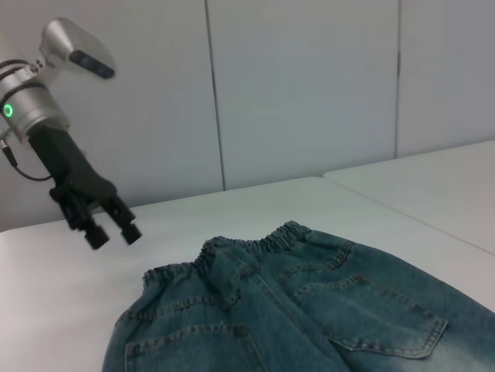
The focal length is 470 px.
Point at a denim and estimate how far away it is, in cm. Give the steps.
Pixel: (302, 298)
Edge pixels: (141, 297), (467, 297)
Apparent size = 467 − 141 = 326 px
Real size ≈ 31.6 cm
Distance from the camera = focal length × real size / apparent size = 470 × 31.6 / 326 = 45.6 cm
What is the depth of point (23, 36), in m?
0.689
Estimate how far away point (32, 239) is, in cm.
71.3
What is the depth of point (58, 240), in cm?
70.1
